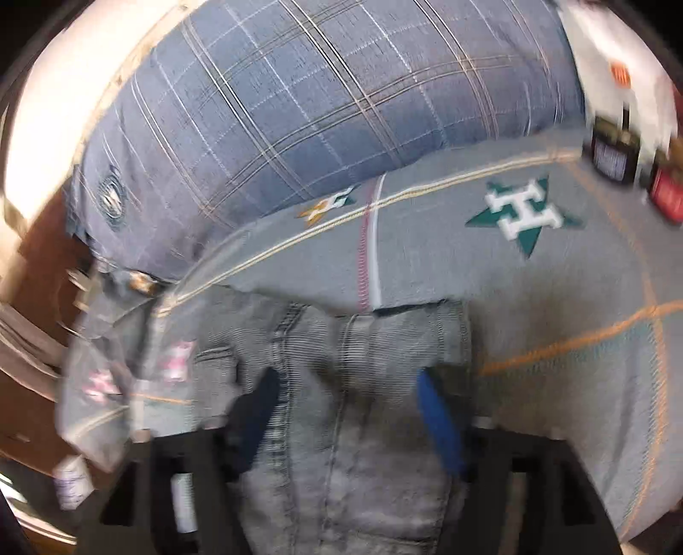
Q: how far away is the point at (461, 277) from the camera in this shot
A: approximately 21.4 cm
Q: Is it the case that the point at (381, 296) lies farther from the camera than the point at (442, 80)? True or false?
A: false
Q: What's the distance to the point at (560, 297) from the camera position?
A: approximately 15.8 cm
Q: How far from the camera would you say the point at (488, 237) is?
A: approximately 22.1 cm
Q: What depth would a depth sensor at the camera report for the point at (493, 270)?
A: approximately 20.2 cm
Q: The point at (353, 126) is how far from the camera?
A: approximately 36.0 cm
